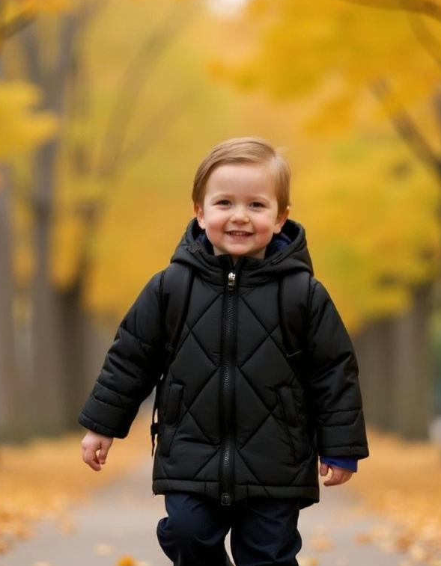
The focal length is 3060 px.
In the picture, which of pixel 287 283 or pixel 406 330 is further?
pixel 406 330

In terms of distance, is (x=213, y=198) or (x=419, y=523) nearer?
(x=213, y=198)

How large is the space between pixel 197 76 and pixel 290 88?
3193 cm

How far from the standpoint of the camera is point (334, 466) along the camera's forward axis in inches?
417

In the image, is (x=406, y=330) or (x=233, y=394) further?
(x=406, y=330)

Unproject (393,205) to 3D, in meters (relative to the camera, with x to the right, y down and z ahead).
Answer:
(3.04, -1.37, 53.78)

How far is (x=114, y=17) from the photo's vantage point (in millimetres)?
65024

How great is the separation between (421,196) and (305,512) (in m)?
23.4

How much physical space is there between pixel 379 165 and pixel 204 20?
18.6m

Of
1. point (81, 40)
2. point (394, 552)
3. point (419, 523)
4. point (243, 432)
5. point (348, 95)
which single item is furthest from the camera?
point (81, 40)

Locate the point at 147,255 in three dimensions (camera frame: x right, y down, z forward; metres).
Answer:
(-1.81, -0.68, 75.40)

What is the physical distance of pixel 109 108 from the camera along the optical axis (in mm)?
65565

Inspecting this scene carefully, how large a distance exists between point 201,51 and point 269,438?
60516 mm

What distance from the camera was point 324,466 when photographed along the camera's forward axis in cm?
1064

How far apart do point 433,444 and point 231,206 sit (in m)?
50.6

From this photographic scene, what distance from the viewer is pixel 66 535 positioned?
23.7 m

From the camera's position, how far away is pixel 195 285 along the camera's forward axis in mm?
10900

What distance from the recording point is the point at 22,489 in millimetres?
33960

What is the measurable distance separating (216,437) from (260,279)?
604 millimetres

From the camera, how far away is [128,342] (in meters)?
10.9

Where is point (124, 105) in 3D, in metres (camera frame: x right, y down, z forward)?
(-2.09, -3.86, 66.75)

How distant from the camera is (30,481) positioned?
121 ft

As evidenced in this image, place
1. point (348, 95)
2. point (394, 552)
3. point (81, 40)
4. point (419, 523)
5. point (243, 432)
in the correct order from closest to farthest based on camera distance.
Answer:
point (243, 432) < point (394, 552) < point (419, 523) < point (348, 95) < point (81, 40)
